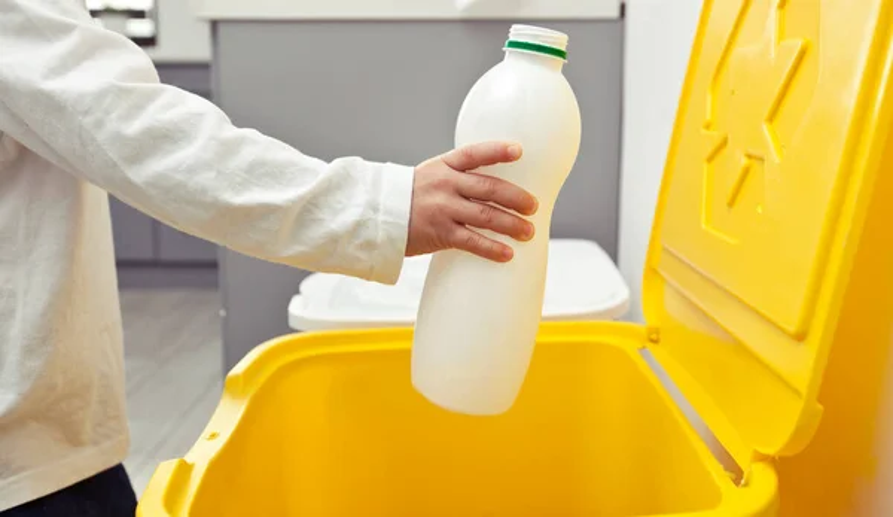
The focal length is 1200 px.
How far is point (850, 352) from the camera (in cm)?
80.2
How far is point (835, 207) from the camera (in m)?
0.703
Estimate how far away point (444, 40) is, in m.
1.479
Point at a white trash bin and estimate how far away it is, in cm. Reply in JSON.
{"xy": [399, 301], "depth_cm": 112.8}
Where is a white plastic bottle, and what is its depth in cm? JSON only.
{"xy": [484, 291], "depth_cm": 78.7}
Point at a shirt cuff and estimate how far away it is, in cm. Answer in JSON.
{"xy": [392, 222], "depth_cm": 78.4}
